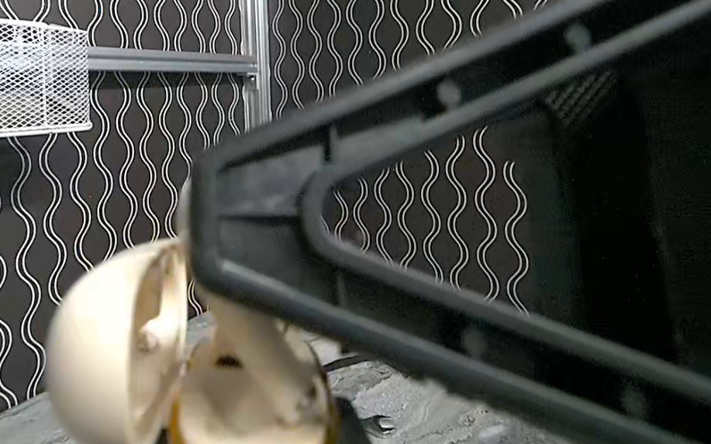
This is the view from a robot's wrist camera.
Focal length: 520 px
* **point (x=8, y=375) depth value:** 63 centimeters
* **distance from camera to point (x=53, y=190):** 66 centimeters
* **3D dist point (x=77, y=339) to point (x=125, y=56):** 76 centimeters
